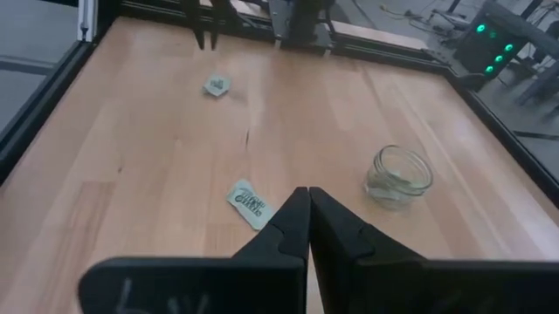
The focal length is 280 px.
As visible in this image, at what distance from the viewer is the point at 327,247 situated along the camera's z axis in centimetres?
7.4

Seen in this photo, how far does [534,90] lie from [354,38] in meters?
3.432

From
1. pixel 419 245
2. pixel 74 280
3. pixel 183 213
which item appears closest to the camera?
pixel 74 280

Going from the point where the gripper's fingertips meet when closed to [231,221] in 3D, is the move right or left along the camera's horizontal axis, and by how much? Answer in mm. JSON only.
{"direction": "left", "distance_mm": 59}

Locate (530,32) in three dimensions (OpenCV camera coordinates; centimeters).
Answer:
(251.5, -123.5, 279.8)

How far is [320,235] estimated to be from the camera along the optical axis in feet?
0.264

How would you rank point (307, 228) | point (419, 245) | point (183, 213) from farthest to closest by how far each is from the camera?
point (419, 245) → point (183, 213) → point (307, 228)

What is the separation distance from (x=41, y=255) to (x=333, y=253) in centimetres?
26.6

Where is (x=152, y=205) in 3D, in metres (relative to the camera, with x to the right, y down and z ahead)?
(-0.126, 0.049, 0.282)

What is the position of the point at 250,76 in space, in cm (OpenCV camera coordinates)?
(-4.8, -13.5, 47.7)

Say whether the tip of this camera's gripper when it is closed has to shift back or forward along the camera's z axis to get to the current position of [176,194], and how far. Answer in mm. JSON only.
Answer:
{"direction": "forward", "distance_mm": 188}

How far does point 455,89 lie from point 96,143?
705mm

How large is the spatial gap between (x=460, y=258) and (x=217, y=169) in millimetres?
304

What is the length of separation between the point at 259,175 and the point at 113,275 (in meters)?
0.307

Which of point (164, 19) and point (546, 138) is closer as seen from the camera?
point (164, 19)

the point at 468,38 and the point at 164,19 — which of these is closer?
the point at 164,19

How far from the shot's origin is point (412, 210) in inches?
14.25

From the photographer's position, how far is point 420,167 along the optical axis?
352 millimetres

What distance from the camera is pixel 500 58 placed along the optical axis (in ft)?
9.884

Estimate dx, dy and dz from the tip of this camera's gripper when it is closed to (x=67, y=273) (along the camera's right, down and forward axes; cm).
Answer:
(-17.9, 7.5, 11.5)

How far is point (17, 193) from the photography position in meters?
0.258

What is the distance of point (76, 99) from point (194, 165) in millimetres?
178

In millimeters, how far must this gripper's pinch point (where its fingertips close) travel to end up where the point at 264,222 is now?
197

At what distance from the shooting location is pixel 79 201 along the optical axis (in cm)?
26.7

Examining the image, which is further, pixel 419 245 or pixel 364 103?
pixel 364 103

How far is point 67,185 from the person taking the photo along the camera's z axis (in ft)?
0.900

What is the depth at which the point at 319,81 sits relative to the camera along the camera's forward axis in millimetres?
521
